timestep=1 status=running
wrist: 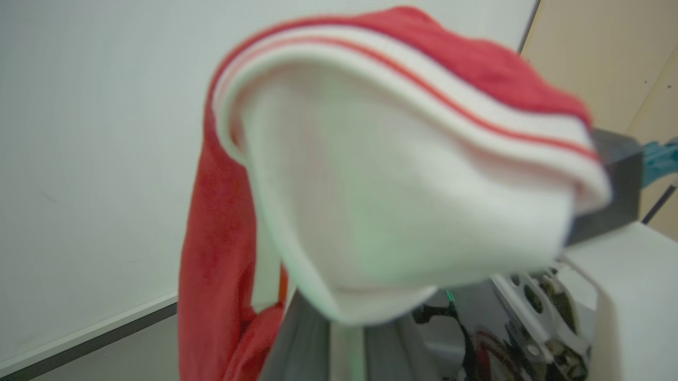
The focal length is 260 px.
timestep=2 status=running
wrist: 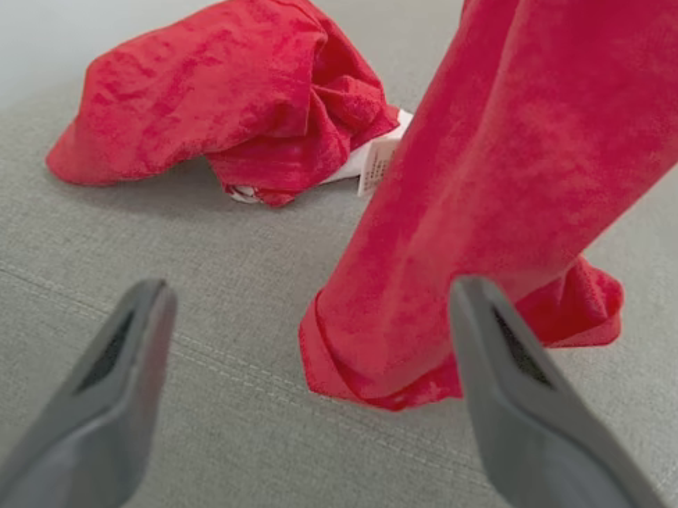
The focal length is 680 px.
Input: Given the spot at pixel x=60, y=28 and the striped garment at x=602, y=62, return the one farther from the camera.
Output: The spot at pixel x=60, y=28
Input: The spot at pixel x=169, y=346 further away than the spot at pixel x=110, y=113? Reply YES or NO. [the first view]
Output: YES
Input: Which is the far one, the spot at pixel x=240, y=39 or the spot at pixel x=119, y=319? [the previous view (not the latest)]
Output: The spot at pixel x=119, y=319
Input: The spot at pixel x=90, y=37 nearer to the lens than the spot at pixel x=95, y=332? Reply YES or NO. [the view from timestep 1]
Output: YES
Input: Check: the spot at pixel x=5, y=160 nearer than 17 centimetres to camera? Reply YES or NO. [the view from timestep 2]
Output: NO
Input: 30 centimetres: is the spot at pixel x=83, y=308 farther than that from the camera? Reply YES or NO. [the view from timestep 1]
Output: YES
